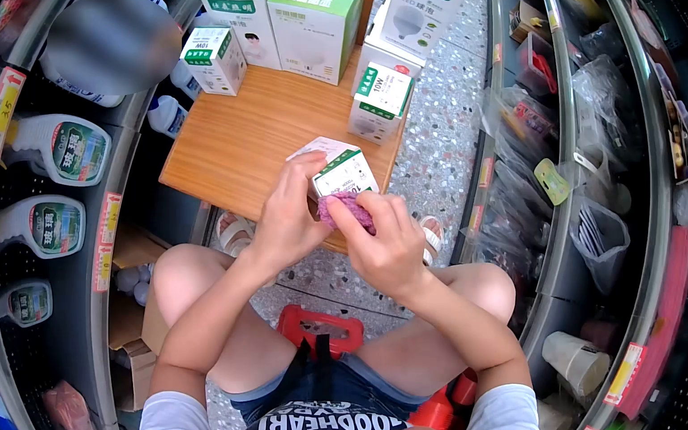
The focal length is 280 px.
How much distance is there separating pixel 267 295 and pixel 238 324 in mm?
405

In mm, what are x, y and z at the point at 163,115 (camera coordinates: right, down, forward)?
(-400, -219, 485)

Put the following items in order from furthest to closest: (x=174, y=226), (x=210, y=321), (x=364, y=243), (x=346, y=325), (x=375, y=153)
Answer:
(x=346, y=325) → (x=174, y=226) → (x=375, y=153) → (x=210, y=321) → (x=364, y=243)

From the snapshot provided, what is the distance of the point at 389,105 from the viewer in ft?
0.994

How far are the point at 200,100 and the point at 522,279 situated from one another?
942 mm

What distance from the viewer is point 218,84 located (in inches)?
14.41

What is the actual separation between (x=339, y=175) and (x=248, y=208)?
185 mm

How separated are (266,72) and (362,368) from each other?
0.578 m

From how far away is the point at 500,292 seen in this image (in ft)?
1.222

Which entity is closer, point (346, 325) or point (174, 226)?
point (174, 226)

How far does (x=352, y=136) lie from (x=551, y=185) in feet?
1.471

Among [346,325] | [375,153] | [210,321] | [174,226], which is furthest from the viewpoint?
[346,325]

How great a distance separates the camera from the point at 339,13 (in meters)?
0.247

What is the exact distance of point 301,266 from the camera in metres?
0.820

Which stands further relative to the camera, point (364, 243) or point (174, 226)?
point (174, 226)

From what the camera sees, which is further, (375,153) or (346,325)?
(346,325)

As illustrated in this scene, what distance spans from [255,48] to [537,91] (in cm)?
96.5

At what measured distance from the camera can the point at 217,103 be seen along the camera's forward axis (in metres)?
0.402

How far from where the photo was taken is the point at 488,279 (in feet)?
1.241

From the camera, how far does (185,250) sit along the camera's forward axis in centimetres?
36.8

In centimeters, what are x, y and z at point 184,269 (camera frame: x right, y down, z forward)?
(-21.4, 7.5, 32.1)

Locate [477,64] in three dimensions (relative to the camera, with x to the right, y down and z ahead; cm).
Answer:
(55.0, -60.9, 90.2)

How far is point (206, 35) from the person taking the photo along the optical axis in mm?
291
